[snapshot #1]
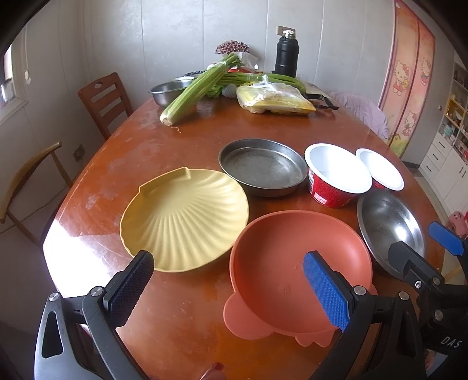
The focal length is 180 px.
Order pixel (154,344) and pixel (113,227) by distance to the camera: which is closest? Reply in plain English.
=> Going with pixel (154,344).
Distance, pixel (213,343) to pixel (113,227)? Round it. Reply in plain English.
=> approx 0.20 m
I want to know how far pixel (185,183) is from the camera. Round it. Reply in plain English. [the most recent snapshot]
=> Around 0.25 m.
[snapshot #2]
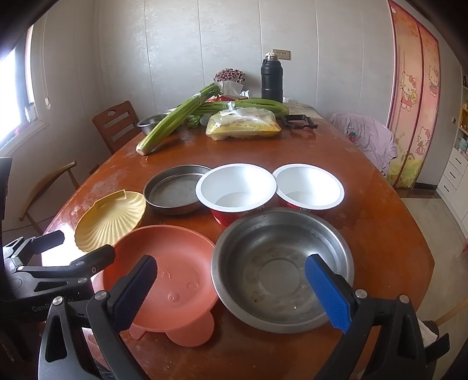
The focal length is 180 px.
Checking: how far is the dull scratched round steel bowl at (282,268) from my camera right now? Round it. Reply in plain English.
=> Maybe 0.20 m.
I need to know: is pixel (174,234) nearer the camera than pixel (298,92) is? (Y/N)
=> Y
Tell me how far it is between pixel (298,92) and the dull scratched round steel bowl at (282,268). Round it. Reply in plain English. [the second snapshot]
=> Roughly 1.26 m in a straight line.
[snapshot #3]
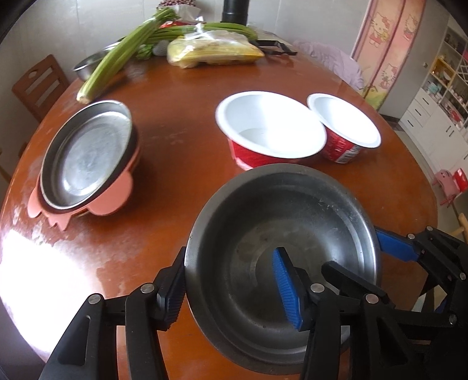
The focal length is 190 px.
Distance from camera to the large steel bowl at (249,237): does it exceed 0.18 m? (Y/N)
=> N
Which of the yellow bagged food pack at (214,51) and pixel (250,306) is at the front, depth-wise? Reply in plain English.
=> Pixel (250,306), by the look of it.
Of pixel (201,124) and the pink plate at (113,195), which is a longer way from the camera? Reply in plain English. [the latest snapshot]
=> Farther: pixel (201,124)
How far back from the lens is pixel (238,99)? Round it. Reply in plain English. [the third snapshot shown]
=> Pixel (238,99) sits about 0.19 m away.
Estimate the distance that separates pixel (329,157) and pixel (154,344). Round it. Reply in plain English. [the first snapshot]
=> Approximately 0.35 m.
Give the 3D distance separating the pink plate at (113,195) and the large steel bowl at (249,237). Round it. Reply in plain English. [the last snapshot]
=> About 0.12 m, straight-line.
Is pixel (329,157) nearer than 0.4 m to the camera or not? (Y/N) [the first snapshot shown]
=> Y
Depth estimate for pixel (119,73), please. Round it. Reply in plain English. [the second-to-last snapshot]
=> Pixel (119,73) sits about 0.91 m away.
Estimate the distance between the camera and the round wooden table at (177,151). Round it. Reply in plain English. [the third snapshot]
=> Close to 0.21 m.
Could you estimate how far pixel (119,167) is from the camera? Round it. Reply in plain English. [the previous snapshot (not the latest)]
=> Roughly 0.45 m.
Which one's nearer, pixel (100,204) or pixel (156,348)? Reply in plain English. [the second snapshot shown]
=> Pixel (156,348) sits closer.
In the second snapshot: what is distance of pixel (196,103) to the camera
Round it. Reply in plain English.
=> 0.56 m.
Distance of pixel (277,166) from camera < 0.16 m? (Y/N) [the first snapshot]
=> N
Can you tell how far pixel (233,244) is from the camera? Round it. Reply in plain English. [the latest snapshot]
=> Maybe 0.13 m.
